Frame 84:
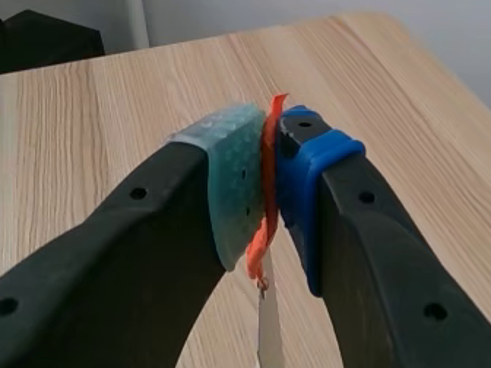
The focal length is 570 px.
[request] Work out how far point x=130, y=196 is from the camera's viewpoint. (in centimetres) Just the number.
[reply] 9
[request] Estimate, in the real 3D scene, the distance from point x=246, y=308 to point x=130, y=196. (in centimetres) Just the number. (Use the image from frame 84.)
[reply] 37
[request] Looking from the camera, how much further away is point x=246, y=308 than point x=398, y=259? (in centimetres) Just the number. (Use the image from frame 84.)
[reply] 37
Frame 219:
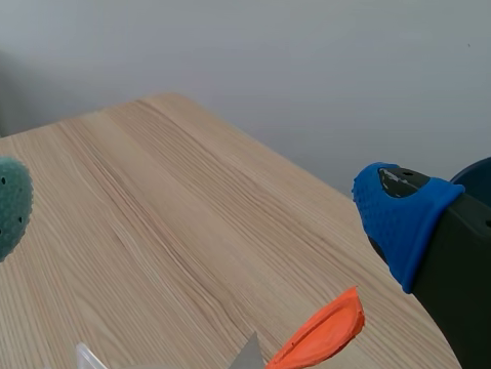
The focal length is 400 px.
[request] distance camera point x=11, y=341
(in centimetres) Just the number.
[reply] 33
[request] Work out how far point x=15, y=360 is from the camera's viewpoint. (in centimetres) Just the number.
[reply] 32
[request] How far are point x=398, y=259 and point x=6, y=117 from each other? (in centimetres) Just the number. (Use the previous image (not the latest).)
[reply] 61
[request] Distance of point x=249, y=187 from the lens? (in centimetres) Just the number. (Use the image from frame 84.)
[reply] 12
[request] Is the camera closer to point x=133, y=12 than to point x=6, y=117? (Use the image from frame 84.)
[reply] no
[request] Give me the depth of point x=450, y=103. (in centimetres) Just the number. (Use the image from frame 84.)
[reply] 60
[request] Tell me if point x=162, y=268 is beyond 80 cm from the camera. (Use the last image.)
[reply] no
